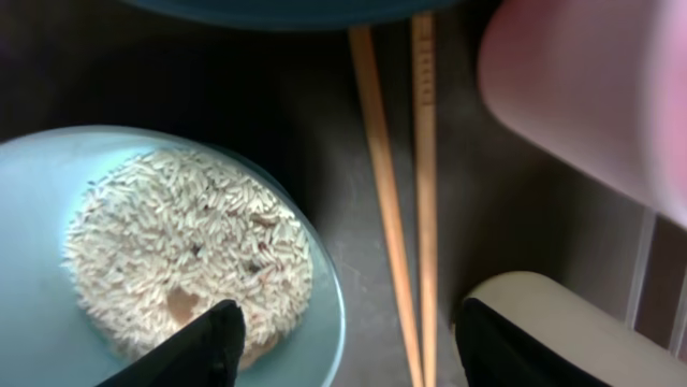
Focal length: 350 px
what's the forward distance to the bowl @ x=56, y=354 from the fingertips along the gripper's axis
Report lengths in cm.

approx. 1.4cm

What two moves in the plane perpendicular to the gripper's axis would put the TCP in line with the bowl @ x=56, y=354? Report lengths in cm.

left: 10.2cm, then down: 3.2cm

